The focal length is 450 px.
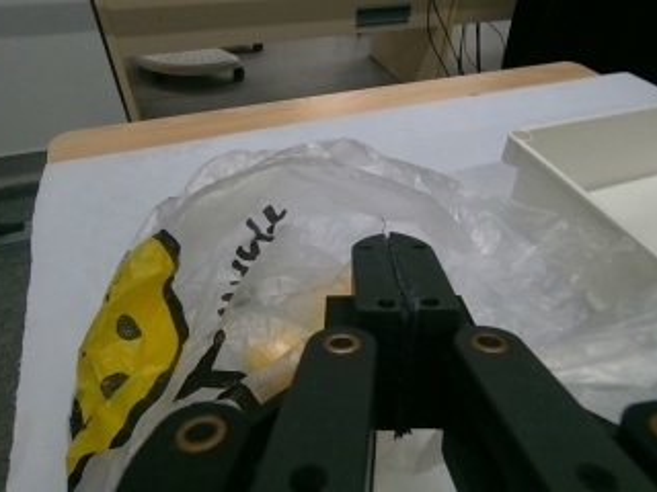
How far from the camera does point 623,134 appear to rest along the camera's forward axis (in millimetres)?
406

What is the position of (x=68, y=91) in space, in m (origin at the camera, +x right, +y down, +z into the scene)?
(-0.749, -0.448, 1.301)

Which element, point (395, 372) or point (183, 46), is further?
point (183, 46)

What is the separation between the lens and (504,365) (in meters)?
0.065

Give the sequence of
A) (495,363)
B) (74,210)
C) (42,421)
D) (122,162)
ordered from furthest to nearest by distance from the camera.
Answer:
1. (122,162)
2. (74,210)
3. (42,421)
4. (495,363)

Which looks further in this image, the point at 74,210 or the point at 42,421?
the point at 74,210

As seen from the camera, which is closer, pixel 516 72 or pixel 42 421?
pixel 42 421

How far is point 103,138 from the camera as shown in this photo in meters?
0.507

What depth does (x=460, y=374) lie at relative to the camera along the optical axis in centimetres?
6.8

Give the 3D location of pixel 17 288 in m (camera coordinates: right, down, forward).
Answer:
(-0.772, 0.105, 1.122)

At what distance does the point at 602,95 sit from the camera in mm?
599

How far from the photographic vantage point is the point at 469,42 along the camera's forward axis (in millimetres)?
1772

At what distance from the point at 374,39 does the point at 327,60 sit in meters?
0.240

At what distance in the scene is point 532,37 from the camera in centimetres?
138.8

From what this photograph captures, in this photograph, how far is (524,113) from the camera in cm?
55.1

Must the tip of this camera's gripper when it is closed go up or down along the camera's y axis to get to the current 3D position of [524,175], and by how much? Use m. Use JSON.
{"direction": "up", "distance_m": 0.064}

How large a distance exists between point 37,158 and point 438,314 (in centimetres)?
164.8

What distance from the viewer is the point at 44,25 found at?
1183 millimetres

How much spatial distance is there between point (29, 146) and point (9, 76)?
8.52 inches

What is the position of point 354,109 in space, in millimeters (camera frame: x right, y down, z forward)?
(33, -173, 565)

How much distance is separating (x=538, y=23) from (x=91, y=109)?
1389mm

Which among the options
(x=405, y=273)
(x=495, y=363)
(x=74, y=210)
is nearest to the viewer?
(x=495, y=363)

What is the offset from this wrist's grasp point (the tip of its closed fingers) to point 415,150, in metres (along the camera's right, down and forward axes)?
(0.082, -0.111, 0.366)

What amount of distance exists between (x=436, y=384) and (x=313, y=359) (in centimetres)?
2.8

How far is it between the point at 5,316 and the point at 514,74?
1.195m

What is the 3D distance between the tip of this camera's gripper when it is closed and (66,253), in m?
0.327

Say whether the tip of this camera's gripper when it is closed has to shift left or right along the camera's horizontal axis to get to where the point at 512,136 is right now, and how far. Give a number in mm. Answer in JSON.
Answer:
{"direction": "right", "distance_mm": 134}
